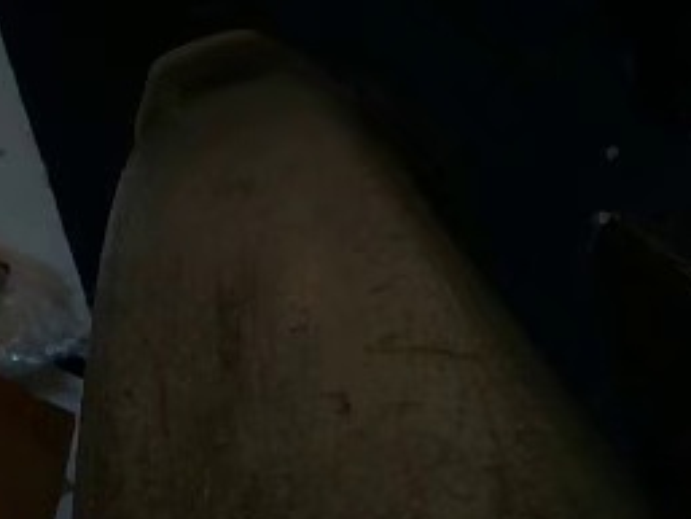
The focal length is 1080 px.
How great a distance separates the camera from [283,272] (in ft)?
0.493

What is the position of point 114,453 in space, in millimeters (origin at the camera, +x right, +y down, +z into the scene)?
(-30, 25, 142)

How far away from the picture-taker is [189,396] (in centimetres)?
14.0

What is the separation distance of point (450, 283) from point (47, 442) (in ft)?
1.527

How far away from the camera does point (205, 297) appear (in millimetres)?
153

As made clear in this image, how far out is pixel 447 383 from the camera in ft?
0.433

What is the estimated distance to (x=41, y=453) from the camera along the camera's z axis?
1.866 feet

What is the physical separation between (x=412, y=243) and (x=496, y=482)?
0.144ft

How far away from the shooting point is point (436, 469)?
0.399 feet

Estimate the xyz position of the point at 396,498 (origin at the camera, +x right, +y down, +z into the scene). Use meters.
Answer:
(0.005, 0.024, 0.119)

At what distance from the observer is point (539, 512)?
0.392 feet

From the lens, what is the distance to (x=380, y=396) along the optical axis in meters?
0.130

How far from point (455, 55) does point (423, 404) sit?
1.724ft

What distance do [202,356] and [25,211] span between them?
522mm

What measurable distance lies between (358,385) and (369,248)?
27mm

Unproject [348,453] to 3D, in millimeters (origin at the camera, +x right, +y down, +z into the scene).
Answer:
(0, 21, 124)

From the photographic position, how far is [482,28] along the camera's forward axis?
24.86 inches
